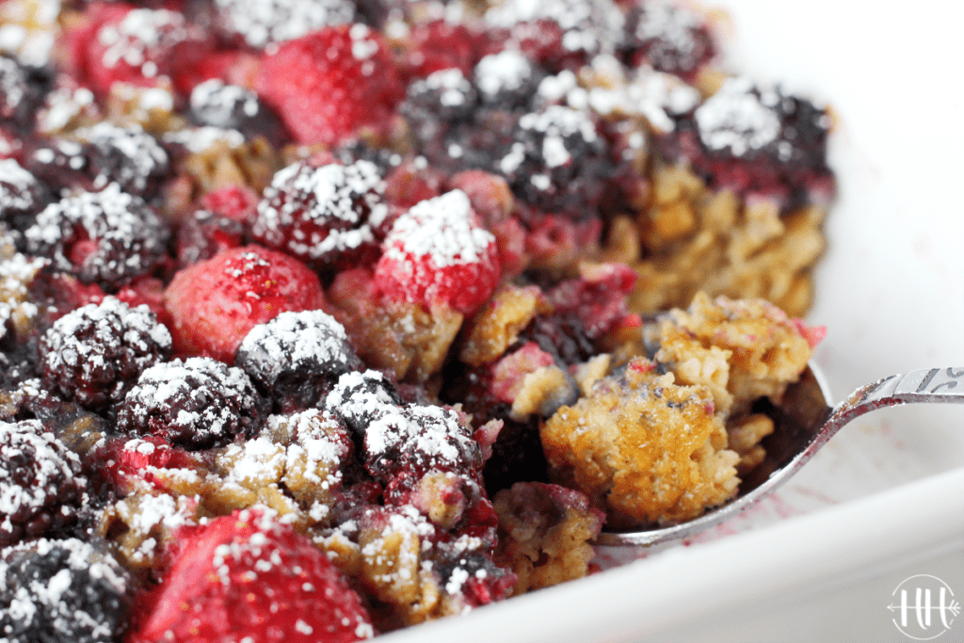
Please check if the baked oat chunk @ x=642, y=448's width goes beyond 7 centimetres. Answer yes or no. No
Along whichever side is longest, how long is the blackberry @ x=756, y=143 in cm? Around 3.1 centimetres long.
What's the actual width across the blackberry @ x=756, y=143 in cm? Around 2.1 centimetres across.
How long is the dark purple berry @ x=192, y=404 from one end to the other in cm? Estimated 1.9 centimetres.
